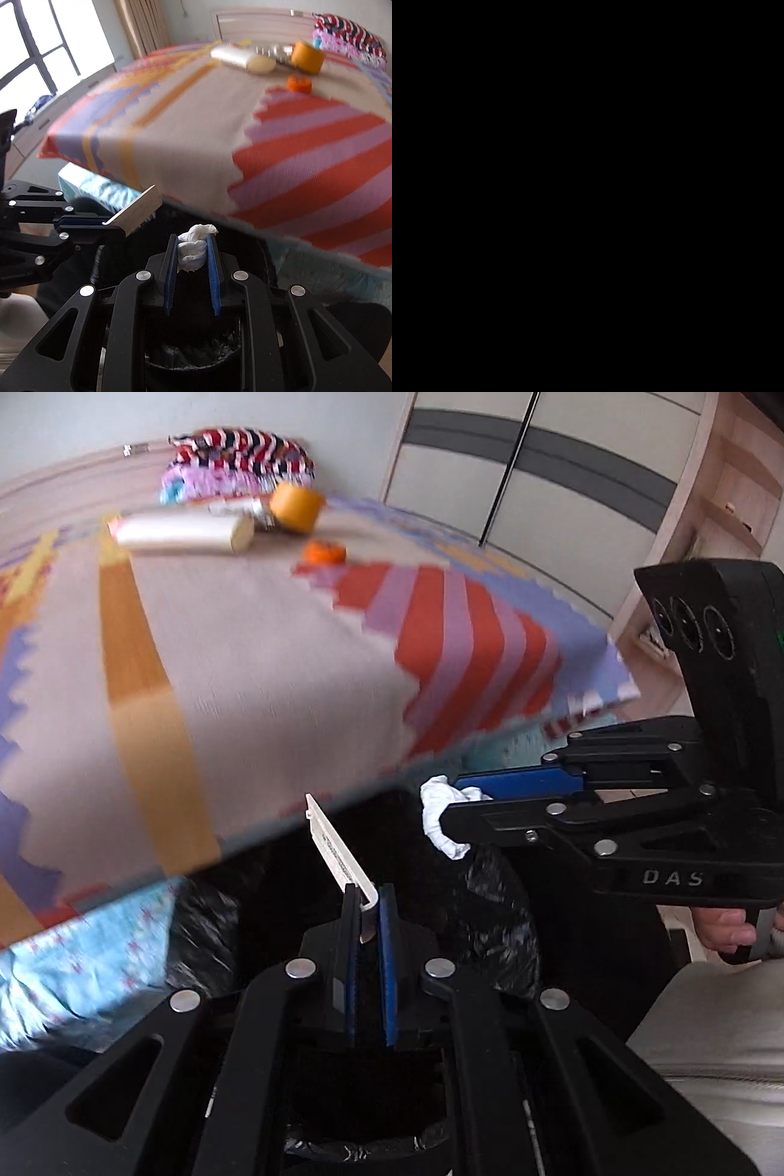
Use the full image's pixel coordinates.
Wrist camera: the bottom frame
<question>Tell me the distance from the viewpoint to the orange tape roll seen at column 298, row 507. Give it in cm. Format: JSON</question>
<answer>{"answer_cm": 23}</answer>
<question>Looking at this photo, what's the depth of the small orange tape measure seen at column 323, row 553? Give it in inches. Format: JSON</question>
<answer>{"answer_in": 8}</answer>
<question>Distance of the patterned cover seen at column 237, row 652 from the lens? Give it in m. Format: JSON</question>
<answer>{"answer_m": 0.13}</answer>
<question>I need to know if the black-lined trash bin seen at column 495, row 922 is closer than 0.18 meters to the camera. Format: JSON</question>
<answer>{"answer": false}</answer>
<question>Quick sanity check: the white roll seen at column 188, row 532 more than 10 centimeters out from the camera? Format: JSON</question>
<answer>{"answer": true}</answer>
